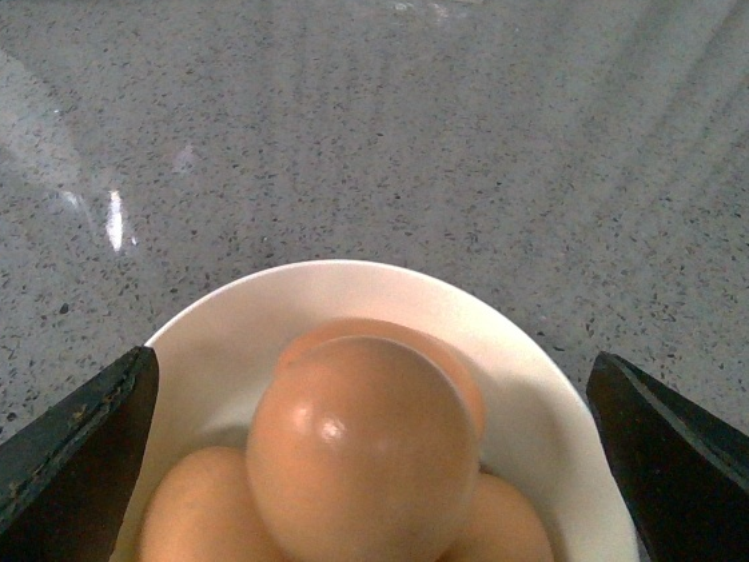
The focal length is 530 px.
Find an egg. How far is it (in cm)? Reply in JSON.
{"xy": [365, 445], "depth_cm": 8.4}
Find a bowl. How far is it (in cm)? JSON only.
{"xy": [219, 347], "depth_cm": 13.8}
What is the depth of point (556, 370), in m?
0.13
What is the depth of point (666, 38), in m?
0.36
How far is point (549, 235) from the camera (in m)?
0.23
